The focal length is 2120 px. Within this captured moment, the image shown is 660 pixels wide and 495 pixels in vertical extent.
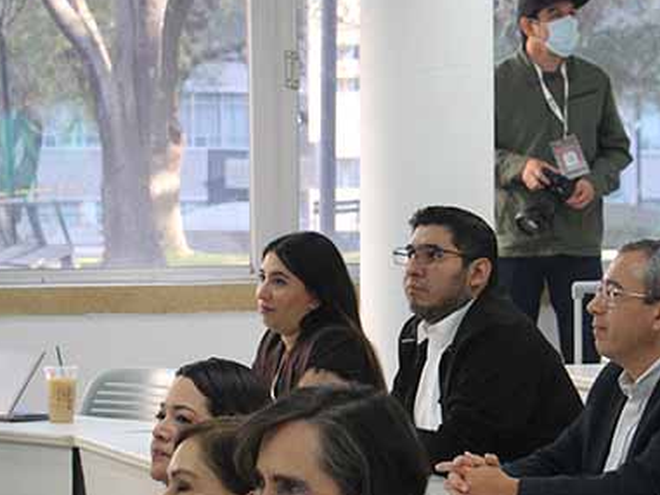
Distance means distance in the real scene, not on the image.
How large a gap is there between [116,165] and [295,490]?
727cm

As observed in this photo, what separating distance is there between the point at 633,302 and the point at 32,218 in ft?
18.2

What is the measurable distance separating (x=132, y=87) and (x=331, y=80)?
3.08 ft

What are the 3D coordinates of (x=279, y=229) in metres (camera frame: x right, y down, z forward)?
(-0.24, -0.09, 10.10)

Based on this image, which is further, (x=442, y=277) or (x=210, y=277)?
(x=210, y=277)

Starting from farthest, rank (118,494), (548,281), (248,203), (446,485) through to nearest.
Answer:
1. (248,203)
2. (548,281)
3. (118,494)
4. (446,485)

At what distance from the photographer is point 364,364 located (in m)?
5.74

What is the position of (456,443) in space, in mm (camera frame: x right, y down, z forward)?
(333, 519, 5583)

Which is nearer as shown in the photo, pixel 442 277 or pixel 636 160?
pixel 442 277

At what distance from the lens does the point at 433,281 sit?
18.9 feet

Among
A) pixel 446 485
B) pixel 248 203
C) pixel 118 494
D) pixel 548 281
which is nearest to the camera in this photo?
pixel 446 485

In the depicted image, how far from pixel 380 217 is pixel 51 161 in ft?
9.56

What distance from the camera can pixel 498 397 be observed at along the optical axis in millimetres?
5569

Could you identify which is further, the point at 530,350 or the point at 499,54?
the point at 499,54

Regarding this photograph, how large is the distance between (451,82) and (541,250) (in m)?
1.43

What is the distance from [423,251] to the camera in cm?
577

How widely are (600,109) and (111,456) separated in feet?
10.4

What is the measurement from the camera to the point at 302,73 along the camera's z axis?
10.1 metres

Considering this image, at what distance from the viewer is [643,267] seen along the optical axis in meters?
4.86

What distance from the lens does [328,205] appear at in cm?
1020

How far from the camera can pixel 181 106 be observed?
33.1ft

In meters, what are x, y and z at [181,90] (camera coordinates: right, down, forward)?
(-0.70, -0.73, 10.07)

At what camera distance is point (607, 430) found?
505 centimetres
